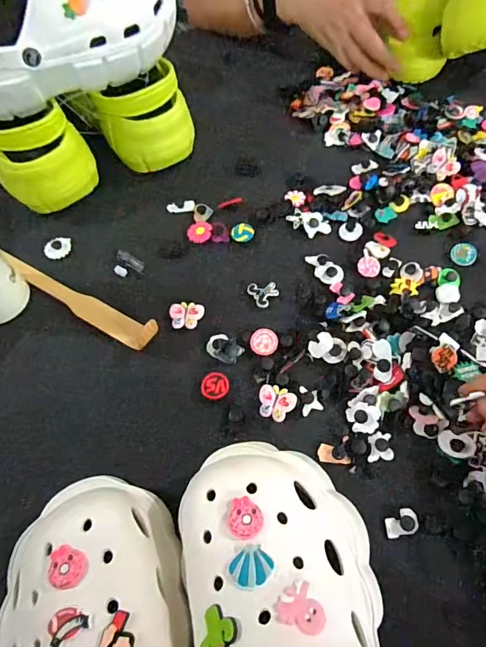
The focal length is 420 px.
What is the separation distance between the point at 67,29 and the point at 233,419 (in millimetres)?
389

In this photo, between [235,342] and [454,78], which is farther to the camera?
[454,78]

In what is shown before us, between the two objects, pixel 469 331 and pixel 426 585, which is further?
pixel 469 331

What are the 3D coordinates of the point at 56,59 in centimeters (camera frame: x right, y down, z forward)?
(-17.4, -24.8, 43.4)

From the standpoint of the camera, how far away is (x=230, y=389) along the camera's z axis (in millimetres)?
386

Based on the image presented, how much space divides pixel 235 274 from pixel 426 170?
262 mm

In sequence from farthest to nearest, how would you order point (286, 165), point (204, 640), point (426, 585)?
1. point (286, 165)
2. point (426, 585)
3. point (204, 640)

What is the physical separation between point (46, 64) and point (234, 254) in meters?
0.246

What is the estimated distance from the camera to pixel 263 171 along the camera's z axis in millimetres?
532

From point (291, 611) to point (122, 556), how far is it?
0.111 metres

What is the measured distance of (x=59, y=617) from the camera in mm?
237

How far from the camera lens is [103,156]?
1.814 ft

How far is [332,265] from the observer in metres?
0.445

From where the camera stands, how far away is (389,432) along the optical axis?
0.349 m

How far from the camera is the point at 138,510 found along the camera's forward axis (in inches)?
11.41

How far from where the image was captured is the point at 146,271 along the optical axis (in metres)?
0.471

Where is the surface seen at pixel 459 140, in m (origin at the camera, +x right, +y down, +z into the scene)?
(0.261, -0.218, 0.501)

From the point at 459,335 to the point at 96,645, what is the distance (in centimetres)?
36.8

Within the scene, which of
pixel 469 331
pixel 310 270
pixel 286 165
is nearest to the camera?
pixel 469 331

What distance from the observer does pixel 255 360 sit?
0.399 m

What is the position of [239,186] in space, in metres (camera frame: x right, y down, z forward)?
(-0.002, -0.163, 0.520)

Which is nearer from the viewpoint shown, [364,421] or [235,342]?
[364,421]

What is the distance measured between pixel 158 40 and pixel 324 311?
0.338 m
